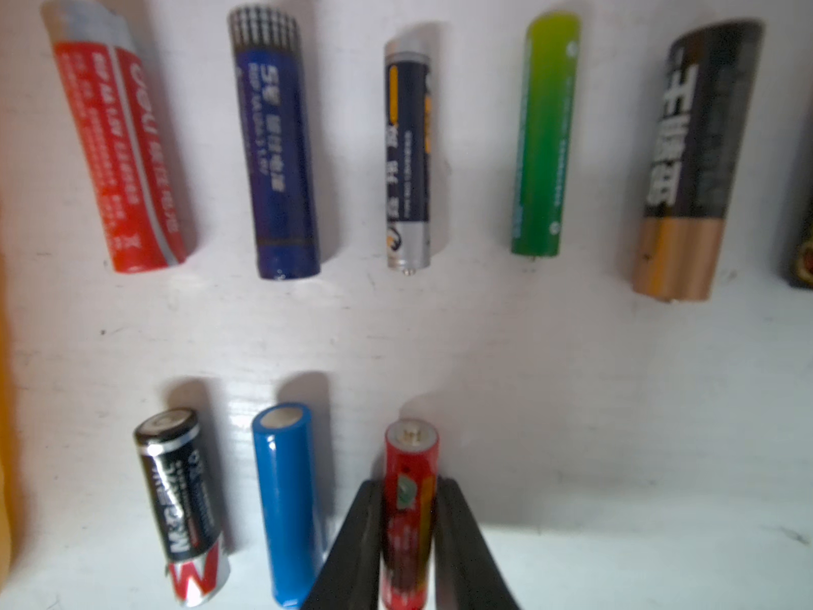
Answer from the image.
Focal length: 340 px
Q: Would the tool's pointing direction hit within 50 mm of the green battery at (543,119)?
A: no
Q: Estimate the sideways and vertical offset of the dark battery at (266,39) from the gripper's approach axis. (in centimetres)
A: Aligning the claw with the dark battery at (266,39) in the tool frame takes 2.5 cm to the left and 10.0 cm up.
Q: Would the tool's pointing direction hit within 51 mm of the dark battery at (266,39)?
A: no
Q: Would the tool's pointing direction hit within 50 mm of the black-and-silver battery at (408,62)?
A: no
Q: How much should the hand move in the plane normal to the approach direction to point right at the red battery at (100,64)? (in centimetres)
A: In the tool frame, pointing the fingers straight at the red battery at (100,64) calls for a shift of 5.7 cm to the left and 9.6 cm up.
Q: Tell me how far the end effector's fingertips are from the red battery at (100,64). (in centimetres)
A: Around 11.3 cm, I'd say.
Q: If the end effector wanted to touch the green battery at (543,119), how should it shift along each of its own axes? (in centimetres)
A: Shift 2.7 cm to the right, 8.8 cm up and 1.3 cm forward.
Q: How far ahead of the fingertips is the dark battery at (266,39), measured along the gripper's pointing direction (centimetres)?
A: Approx. 1.3 cm.
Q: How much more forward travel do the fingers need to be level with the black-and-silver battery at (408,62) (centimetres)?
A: Around 1.5 cm to go.
